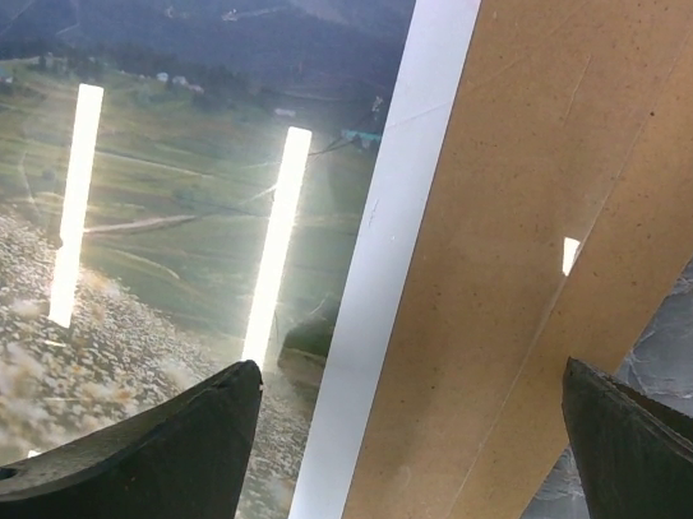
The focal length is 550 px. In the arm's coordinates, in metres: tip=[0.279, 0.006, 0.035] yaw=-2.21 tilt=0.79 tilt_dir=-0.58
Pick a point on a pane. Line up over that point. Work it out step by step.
Pane: pixel (87, 121)
Going straight down, the gripper lands at: (411, 364)
Error right in the image ≈ -0.093 m
Error up in the image ≈ 0.070 m
Image right, in the arm's axes = (cos(yaw), sin(yaw)) = (cos(-2.21), sin(-2.21)) = (-0.597, -0.803)
Image up, in the arm's axes = (-sin(yaw), cos(yaw)) = (0.803, -0.597)
Move = error right × image right + error up × image up = -0.093 × (-0.597, -0.803) + 0.070 × (0.803, -0.597) = (0.112, 0.033) m
Target = tip + move = (0.279, 0.006) + (0.112, 0.033) = (0.391, 0.039) m
Length of the move = √(0.112² + 0.033²) = 0.117 m
Lined up to begin with (within 0.02 m)? 0.117 ≥ 0.02, so no
